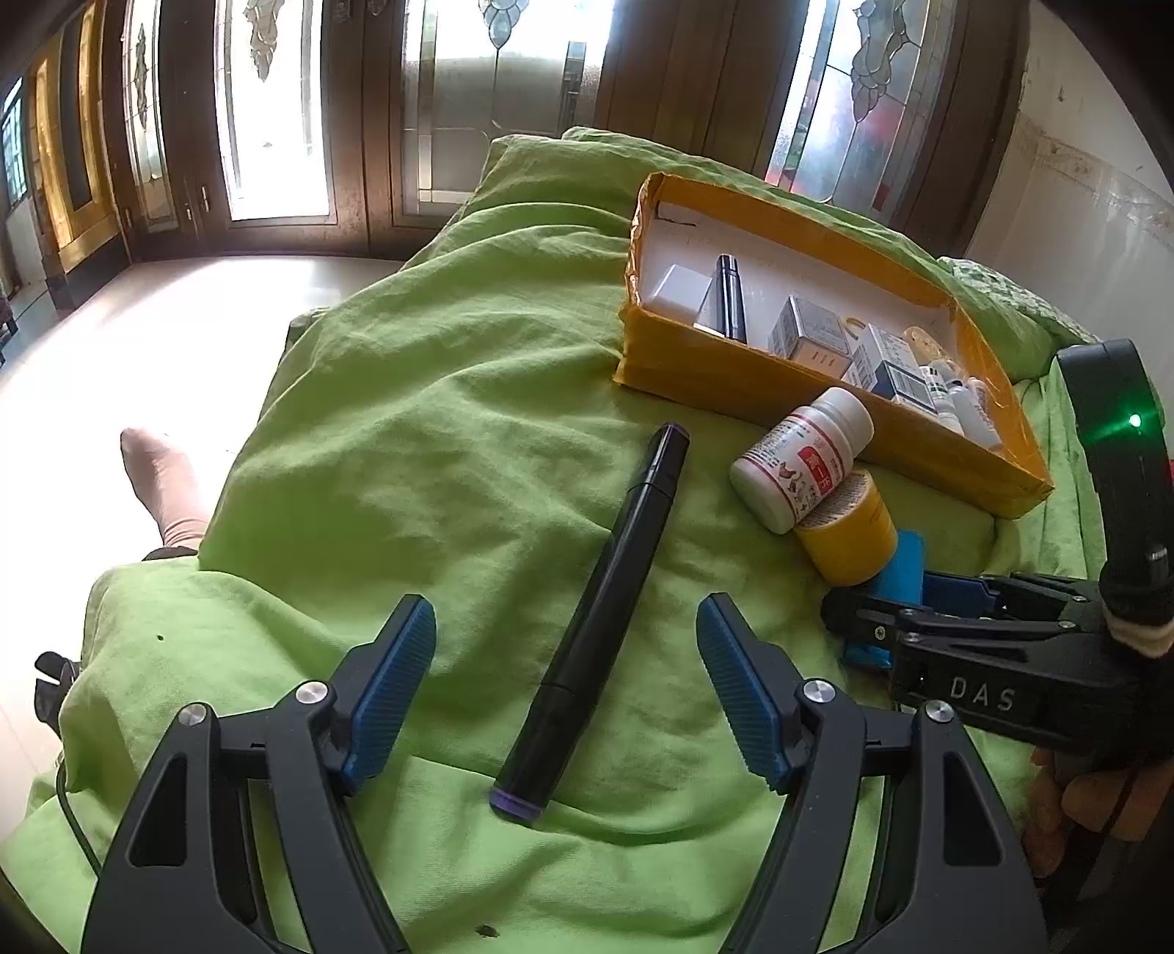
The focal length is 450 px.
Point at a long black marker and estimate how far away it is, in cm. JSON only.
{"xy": [560, 710], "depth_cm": 10.6}
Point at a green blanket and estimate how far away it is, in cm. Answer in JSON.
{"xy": [446, 442], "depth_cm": 14.0}
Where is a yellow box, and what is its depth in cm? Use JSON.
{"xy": [670, 359], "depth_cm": 18.1}
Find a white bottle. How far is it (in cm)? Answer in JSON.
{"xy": [797, 465], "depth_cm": 15.0}
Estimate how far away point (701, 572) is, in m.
0.15
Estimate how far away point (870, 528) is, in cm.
14.0
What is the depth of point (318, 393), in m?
0.15
